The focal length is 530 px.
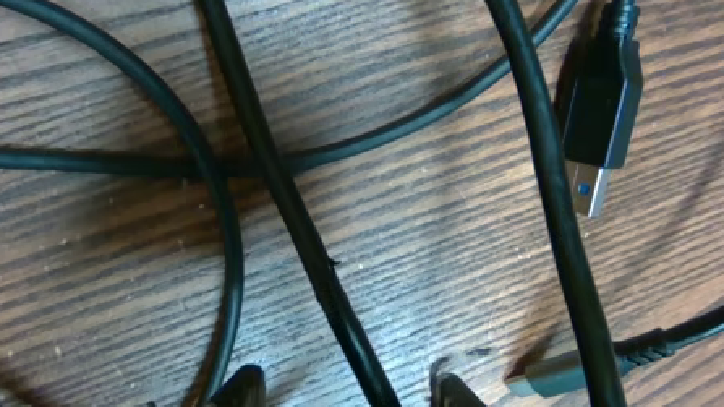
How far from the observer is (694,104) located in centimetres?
14.1

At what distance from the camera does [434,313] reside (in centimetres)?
13.7

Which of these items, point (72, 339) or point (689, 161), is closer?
point (72, 339)

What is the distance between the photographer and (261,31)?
110 millimetres

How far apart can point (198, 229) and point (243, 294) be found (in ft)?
0.062

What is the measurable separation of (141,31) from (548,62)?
92 mm

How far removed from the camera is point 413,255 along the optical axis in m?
0.132

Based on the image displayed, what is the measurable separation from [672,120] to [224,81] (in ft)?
0.380

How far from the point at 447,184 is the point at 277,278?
0.047 metres

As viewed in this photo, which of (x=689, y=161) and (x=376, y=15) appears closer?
(x=376, y=15)

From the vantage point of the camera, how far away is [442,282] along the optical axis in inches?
5.34

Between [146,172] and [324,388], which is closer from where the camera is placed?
[146,172]

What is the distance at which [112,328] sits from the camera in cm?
11.8

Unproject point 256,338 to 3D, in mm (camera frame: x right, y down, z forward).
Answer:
(-26, 33, 127)

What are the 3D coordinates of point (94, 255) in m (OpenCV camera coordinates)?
(-0.058, 0.011, 0.113)

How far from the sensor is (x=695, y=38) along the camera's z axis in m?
0.136

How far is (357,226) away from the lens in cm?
12.6

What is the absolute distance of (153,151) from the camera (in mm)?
111

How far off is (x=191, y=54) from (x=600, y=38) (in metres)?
0.093

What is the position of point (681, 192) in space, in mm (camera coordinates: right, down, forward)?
(89, -3, 147)

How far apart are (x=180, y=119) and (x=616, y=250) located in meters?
0.119
